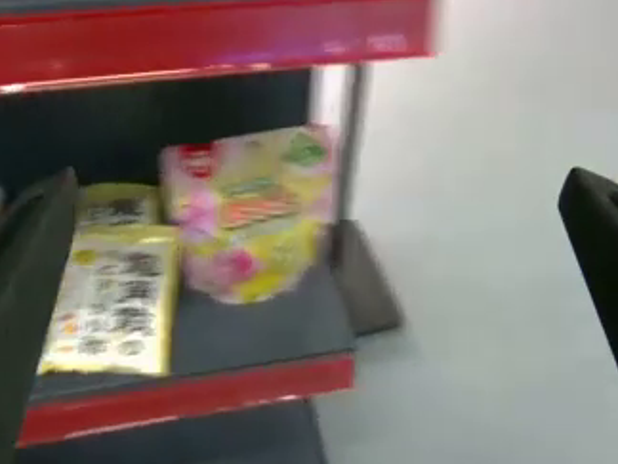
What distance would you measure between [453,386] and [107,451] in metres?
0.656

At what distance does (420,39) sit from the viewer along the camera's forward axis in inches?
15.04

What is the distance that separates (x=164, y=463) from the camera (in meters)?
1.009

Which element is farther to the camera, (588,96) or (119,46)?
(588,96)

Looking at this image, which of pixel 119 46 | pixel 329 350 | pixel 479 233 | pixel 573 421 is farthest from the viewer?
pixel 479 233

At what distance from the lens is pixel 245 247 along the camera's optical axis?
2.155ft

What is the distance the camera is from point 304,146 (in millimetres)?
614

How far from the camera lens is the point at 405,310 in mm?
1369

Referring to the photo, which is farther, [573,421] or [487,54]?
[487,54]

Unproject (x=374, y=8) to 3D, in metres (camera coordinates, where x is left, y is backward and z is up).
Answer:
(-0.038, -0.366, 0.130)

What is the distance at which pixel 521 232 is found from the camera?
5.163ft

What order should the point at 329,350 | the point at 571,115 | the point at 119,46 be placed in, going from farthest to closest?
the point at 571,115, the point at 329,350, the point at 119,46

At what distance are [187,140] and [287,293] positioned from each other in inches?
9.39

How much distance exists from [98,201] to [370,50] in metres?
0.505

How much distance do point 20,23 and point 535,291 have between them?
4.365 feet

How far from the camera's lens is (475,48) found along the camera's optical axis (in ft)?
6.828

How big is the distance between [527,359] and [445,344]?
167mm

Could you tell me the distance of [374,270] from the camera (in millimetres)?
1402

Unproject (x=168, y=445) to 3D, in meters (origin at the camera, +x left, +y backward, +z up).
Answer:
(0.228, -1.025, -0.348)

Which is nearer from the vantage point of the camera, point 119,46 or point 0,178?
point 119,46

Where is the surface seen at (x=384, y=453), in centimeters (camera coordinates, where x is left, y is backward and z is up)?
(-13.4, -114.8, -39.5)

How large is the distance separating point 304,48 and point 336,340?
15.90 inches

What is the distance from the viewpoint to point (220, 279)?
2.269ft
